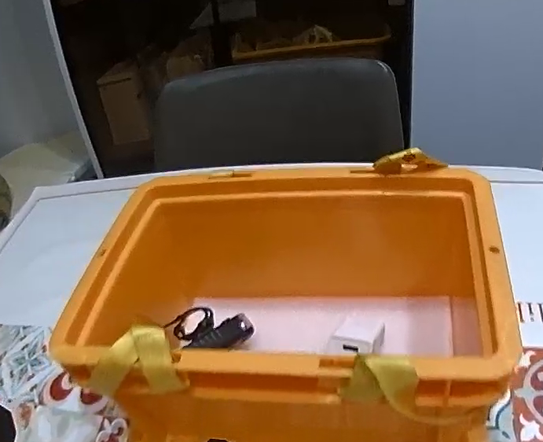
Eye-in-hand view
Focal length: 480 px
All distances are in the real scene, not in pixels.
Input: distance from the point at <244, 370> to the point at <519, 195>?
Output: Approximately 45.7cm.
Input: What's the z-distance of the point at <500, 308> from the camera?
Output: I'd say 24.6cm.
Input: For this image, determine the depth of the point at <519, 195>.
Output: That's 55.3cm.
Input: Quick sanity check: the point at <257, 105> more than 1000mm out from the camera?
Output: no
